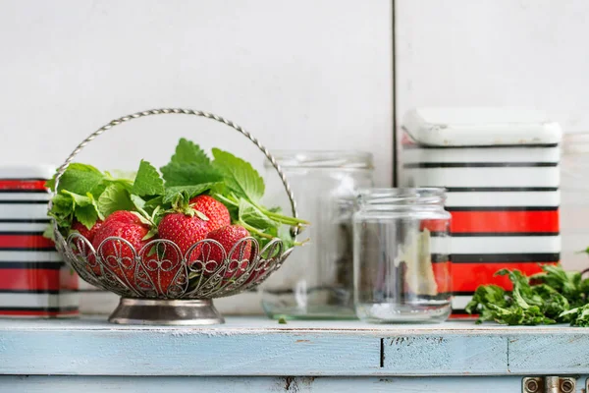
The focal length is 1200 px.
[INFO] grip width for the glass jar seen at (325, 234): 0.065 m
[INFO] est. length of the white lid on tin seen at (481, 127): 0.110 m
[INFO] longest extent of the glass jar seen at (325, 234): 0.121 m
[INFO] the red strawberry seen at (119, 248) width, estimated: 0.041 m
